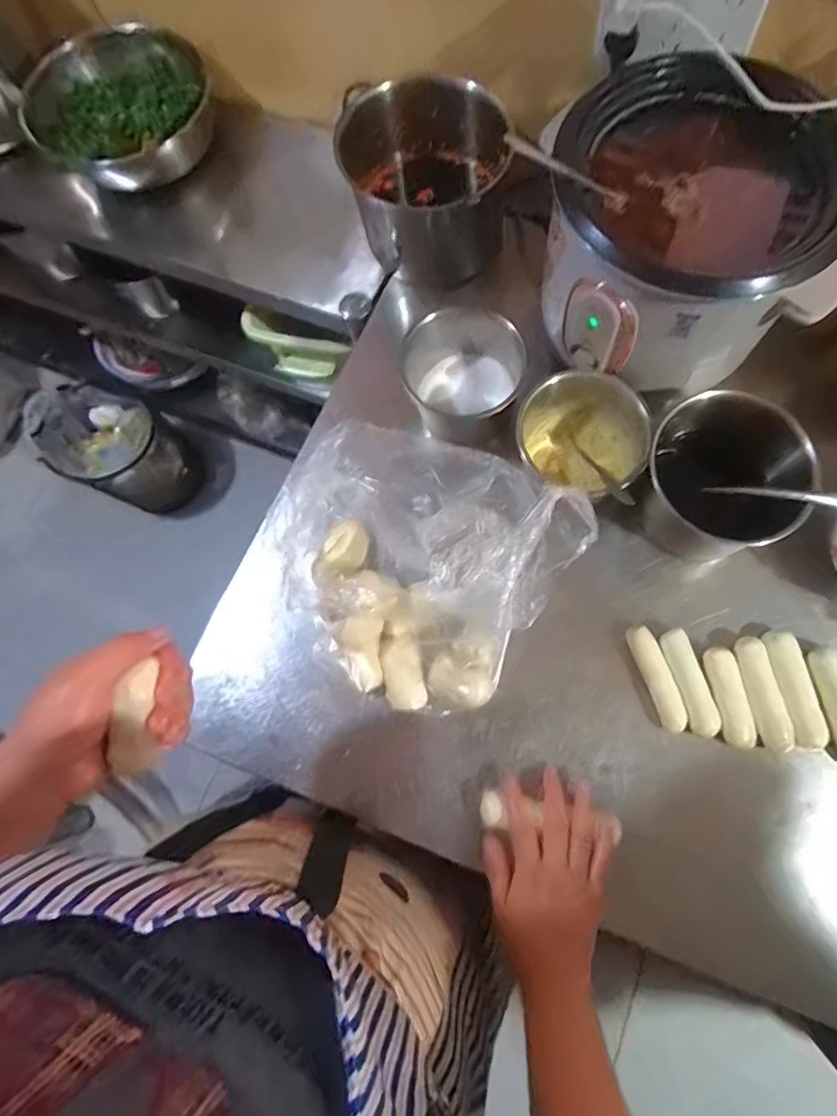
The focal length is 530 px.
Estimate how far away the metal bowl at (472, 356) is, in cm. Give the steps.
Edges: (402, 363), (527, 363)
True size ≈ 14.3 cm
Size in pixels = 527 - 402 = 125 px
Distance from the camera = focal length · true size / size in pixels = 530 · 14.3 / 125 = 60.6 cm
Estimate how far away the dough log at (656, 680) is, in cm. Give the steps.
Edges: (634, 626), (681, 733)
True size ≈ 11.6 cm
Size in pixels = √((681 - 634)² + (733 - 626)²) = 117 px
Distance from the camera = focal length · true size / size in pixels = 530 · 11.6 / 117 = 52.5 cm
